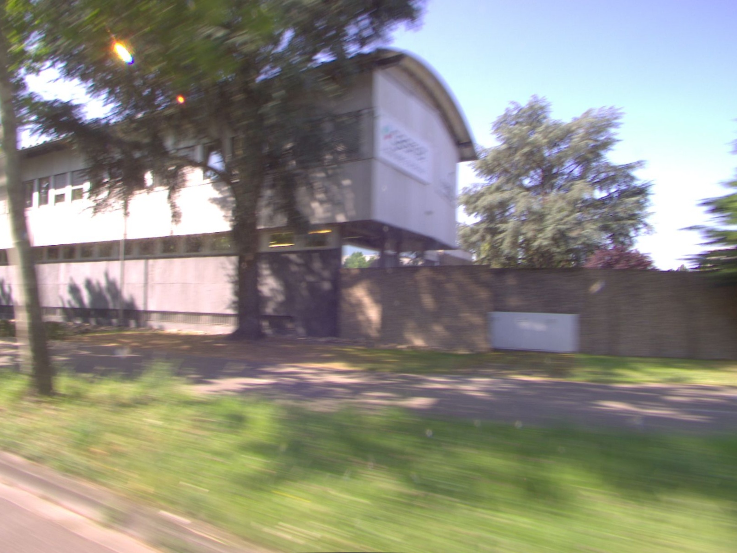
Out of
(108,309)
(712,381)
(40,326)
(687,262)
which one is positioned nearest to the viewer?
(40,326)

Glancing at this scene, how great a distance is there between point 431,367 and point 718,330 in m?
8.55

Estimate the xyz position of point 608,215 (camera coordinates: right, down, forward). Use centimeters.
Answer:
(2021, -492, 3922)

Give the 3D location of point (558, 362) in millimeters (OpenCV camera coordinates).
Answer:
(4680, 2064, 11377)

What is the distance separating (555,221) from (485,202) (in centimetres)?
545

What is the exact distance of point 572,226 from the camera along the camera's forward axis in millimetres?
33430

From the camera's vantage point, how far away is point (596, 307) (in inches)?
523

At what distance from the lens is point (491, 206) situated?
37.4 metres

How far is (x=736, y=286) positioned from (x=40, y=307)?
48.5 feet

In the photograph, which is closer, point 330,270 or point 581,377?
point 581,377

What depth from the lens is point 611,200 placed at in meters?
39.2

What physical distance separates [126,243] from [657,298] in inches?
816

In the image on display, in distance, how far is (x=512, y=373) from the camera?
30.7 feet

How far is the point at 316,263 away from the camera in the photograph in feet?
51.3

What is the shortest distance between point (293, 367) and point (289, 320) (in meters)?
6.71

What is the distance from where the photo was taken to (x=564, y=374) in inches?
371

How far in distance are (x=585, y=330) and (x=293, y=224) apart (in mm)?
8689

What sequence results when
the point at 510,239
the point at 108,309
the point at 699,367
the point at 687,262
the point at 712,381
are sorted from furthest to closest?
the point at 510,239
the point at 108,309
the point at 687,262
the point at 699,367
the point at 712,381

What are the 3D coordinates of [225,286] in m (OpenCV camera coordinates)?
(-5.64, 0.38, 17.54)

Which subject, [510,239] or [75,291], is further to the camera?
[510,239]

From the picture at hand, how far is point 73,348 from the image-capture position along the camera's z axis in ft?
39.8

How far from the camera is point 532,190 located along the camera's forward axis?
134ft

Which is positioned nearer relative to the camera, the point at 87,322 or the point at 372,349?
the point at 372,349
